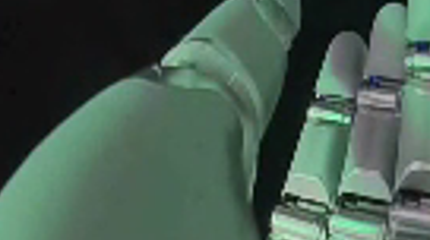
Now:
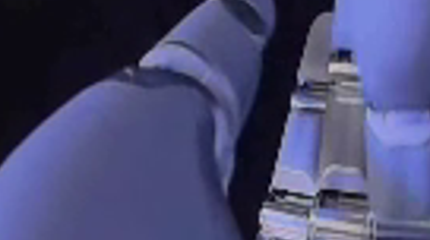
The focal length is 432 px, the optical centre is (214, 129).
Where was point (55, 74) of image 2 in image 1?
[62, 81]
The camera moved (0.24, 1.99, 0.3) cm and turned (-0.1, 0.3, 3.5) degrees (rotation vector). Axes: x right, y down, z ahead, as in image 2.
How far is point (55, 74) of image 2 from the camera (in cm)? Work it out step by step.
Same point in image 1: (62, 81)
Lens distortion: too large to triangulate
Estimated depth ≈ 58.9 cm
